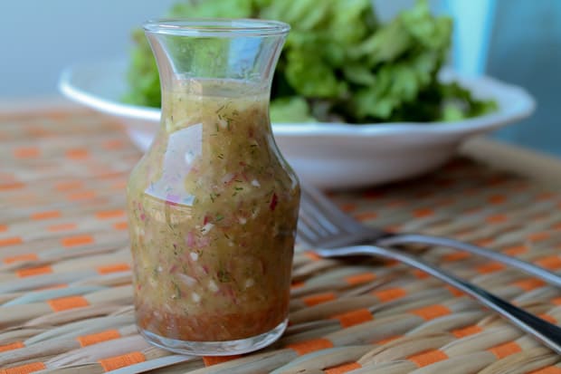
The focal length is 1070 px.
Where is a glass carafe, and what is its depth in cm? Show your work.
Location: (214, 193)
Opposite edges: (209, 353), (217, 22)
Apparent span = sqrt((217 - 209)^2 + (353 - 22)^2) = 331 px
Physical span: about 11.3 cm
Distance from the camera = focal length * physical span / apparent span = 1070 * 11.3 / 331 = 36.5 cm
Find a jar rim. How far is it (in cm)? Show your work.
Location: (215, 27)
Opposite edges: (143, 25), (290, 27)
Apparent span = sqrt((290 - 143)^2 + (27 - 25)^2) = 147 px
Physical span: about 4.9 cm
Distance from the camera = focal length * physical span / apparent span = 1070 * 4.9 / 147 = 35.7 cm
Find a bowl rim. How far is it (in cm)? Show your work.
Location: (474, 123)
Opposite edges: (58, 87), (528, 112)
Apparent span = sqrt((528 - 58)^2 + (112 - 87)^2) = 471 px
Physical span: about 23.7 cm
Distance from the camera = focal length * physical span / apparent span = 1070 * 23.7 / 471 = 53.8 cm
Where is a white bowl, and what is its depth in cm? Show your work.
Location: (323, 140)
Opposite edges: (59, 86), (526, 115)
Apparent span = sqrt((526 - 59)^2 + (115 - 86)^2) = 468 px
Physical span: about 23.6 cm
Distance from the camera = focal length * physical span / apparent span = 1070 * 23.6 / 468 = 54.0 cm
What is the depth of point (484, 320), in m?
0.42
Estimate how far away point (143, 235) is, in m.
0.37
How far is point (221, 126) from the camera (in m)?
0.36
